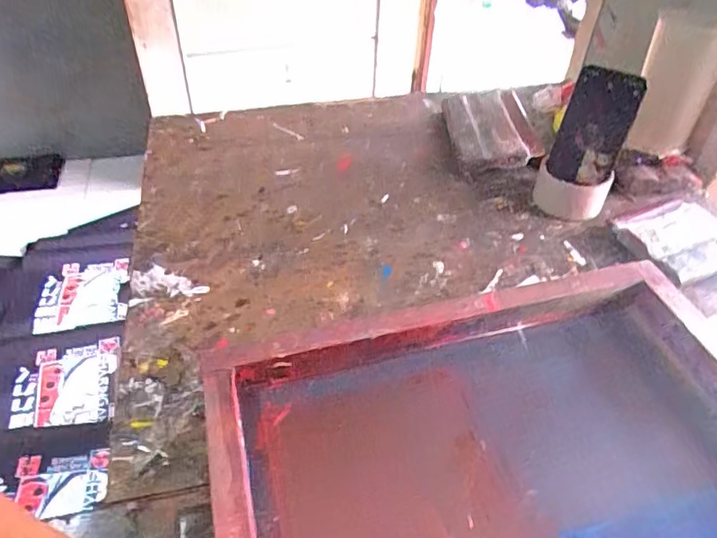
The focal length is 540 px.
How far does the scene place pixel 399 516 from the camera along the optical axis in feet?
1.325

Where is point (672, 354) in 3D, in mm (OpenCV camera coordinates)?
(288, 78, 498)

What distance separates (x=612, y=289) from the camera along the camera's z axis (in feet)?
1.772

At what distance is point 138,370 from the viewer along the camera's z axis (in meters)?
0.495

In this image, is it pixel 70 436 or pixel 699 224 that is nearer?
pixel 699 224

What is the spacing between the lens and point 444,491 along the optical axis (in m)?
0.416

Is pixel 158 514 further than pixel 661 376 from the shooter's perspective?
No

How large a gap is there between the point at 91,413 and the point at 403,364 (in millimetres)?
963

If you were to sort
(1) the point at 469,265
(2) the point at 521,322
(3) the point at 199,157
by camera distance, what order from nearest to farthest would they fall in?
(2) the point at 521,322
(1) the point at 469,265
(3) the point at 199,157

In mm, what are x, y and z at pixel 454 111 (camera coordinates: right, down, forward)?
(150, -246, 847)

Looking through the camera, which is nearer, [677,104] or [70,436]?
[677,104]

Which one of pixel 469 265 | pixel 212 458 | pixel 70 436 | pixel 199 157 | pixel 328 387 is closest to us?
pixel 212 458

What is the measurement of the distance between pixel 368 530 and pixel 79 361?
110.1cm

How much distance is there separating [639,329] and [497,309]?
13.8 cm

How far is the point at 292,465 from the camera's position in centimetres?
43.2

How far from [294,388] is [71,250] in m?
1.378

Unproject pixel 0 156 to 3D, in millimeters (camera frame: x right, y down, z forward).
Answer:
(-1252, -394, 1903)

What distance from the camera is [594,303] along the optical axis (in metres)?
0.537

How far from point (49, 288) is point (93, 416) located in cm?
46.5

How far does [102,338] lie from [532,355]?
112.2 cm

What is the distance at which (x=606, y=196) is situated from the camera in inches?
26.13

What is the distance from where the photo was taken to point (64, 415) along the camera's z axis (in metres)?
1.171

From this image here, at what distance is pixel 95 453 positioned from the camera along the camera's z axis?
3.611 feet
